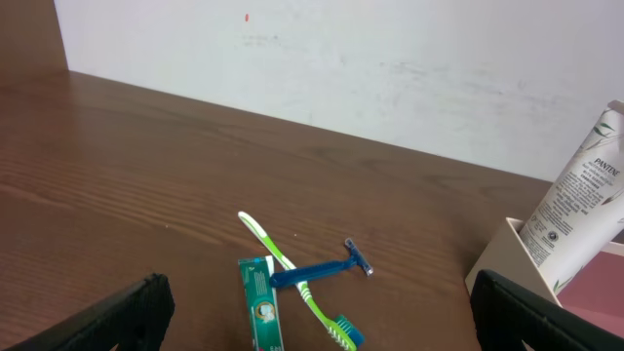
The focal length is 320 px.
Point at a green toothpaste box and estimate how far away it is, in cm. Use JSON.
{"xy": [256, 267], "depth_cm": 29.3}
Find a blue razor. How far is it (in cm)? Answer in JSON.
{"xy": [287, 278], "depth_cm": 28.5}
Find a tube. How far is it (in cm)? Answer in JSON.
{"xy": [575, 222], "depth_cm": 24.2}
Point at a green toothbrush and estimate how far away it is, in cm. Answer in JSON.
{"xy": [338, 327], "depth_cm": 26.0}
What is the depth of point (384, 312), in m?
0.292
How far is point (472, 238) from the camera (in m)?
0.414
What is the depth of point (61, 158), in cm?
39.3
